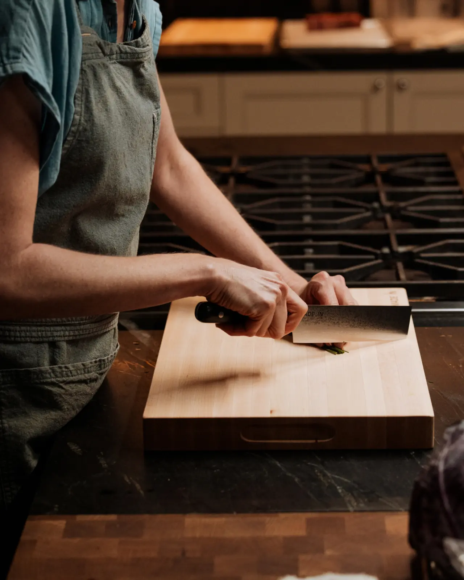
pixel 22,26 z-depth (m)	1.3
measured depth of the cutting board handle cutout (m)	1.5
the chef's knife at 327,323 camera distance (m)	1.7
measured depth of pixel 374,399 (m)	1.5
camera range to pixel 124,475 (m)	1.5
